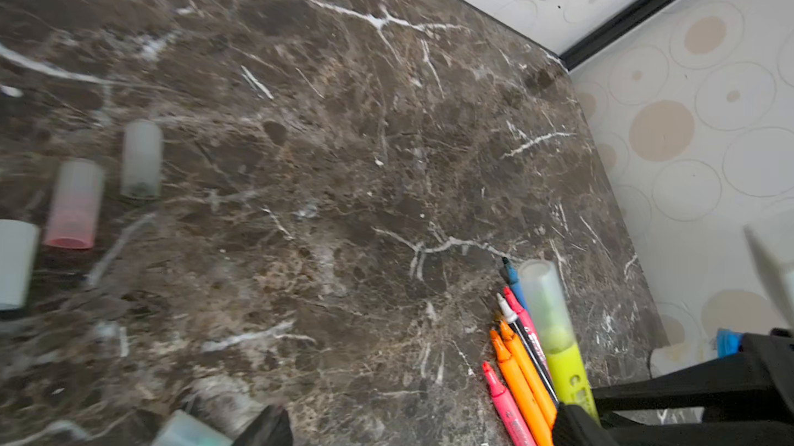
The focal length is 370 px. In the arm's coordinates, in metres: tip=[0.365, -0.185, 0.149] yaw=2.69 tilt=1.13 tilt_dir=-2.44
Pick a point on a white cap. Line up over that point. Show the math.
White cap: at (7, 240)
Where the gripper would land: (247, 430)
Error right in the image ≈ -0.109 m
Error up in the image ≈ 0.060 m
Image right, in the arm's axes = (cos(yaw), sin(yaw)) = (cos(2.69), sin(2.69)) = (-0.900, 0.436)
Image up, in the arm's axes = (-sin(yaw), cos(yaw)) = (-0.436, -0.900)
Move = error right × image right + error up × image up = -0.109 × (-0.900, 0.436) + 0.060 × (-0.436, -0.900) = (0.072, -0.102) m
Goal = tip + move = (0.365, -0.185) + (0.072, -0.102) = (0.437, -0.287) m
Distance to move = √(0.072² + (-0.102)²) = 0.125 m
Already lined up (within 0.02 m)? 0.125 ≥ 0.02, so no
